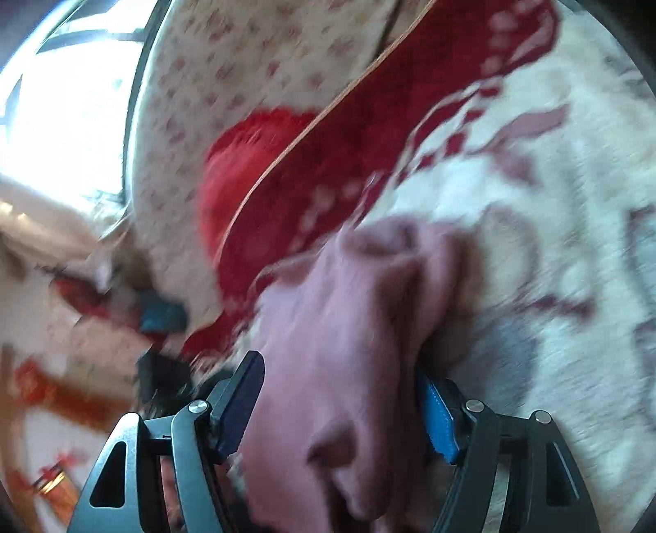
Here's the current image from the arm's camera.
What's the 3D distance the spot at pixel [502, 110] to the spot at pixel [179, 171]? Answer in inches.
Roughly 24.3 in.
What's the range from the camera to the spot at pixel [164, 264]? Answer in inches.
I'd say 31.2 in.
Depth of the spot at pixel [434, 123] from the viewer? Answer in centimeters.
About 16.9 cm.
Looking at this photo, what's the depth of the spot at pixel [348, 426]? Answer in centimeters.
10.2 cm, roughly.
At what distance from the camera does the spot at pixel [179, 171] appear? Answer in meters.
0.473 m, roughly.
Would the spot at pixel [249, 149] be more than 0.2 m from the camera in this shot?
yes
